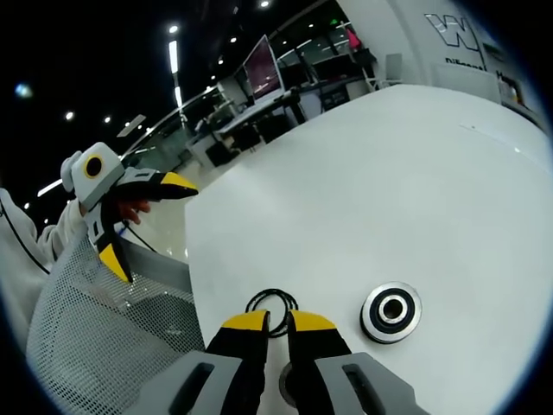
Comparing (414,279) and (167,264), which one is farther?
(167,264)

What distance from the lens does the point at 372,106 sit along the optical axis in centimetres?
43.4

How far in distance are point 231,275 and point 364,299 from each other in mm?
144

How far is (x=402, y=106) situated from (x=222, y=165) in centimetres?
346.2

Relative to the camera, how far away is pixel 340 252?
0.159 m

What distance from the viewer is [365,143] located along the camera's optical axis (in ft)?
0.920

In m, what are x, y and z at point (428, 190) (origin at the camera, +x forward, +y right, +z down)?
(0.154, 0.169, -0.033)

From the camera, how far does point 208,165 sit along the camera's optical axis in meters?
3.550

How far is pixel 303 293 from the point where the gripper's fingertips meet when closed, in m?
0.028

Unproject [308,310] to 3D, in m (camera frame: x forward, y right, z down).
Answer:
(0.134, 0.024, 0.074)

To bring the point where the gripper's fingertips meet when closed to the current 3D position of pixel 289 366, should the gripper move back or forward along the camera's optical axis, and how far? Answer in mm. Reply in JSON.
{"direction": "back", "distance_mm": 35}

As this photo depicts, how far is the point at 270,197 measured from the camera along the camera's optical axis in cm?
28.3

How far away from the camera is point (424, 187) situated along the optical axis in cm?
16.0

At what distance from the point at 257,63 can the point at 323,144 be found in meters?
0.500

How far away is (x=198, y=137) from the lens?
331.8 centimetres

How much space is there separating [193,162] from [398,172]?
207.13 inches

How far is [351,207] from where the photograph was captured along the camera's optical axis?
193mm

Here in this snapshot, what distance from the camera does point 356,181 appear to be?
0.221 m

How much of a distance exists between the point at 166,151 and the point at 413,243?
548.6 centimetres

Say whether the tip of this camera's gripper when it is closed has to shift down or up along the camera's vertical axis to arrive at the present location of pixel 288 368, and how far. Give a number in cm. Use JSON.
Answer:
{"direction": "down", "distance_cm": 3.5}

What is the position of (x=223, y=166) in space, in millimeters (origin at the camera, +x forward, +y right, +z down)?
(3329, -1075, -1028)

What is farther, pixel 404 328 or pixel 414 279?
pixel 414 279

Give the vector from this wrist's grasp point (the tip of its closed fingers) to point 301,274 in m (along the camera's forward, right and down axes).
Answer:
(0.036, 0.017, -0.011)

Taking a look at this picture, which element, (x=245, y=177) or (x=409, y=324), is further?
(x=245, y=177)

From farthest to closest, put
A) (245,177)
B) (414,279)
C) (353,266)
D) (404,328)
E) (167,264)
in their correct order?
(245,177) → (167,264) → (353,266) → (414,279) → (404,328)

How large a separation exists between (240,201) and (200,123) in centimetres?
378.9

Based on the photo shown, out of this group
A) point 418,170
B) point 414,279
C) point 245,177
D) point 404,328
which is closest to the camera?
point 404,328
